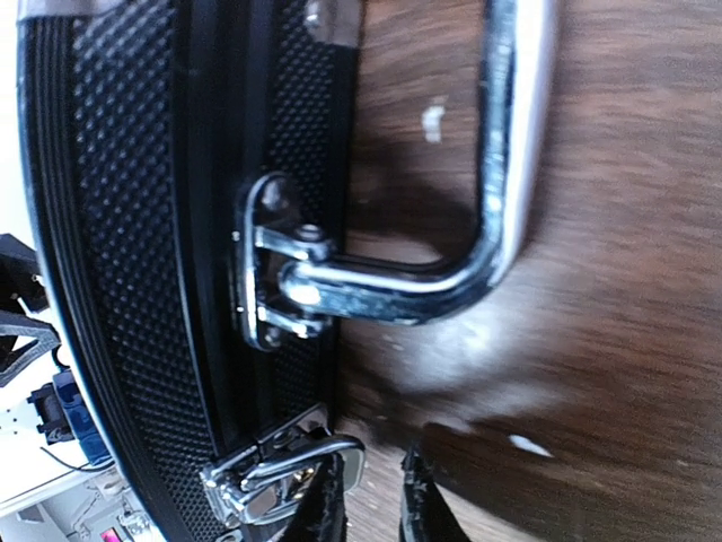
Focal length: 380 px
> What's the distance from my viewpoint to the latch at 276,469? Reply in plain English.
3.3 inches, roughly.
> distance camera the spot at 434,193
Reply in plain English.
Depth: 2.8 inches.
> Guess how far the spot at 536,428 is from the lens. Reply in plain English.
I'd estimate 2.7 inches.
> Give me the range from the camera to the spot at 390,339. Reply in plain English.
Around 3.5 inches.
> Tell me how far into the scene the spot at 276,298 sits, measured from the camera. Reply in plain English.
About 2.7 inches.
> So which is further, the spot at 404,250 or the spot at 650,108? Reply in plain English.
The more distant is the spot at 404,250.
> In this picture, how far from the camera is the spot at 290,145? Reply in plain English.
About 2.7 inches from the camera.
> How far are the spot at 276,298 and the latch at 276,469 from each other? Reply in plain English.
1.8 inches or so.
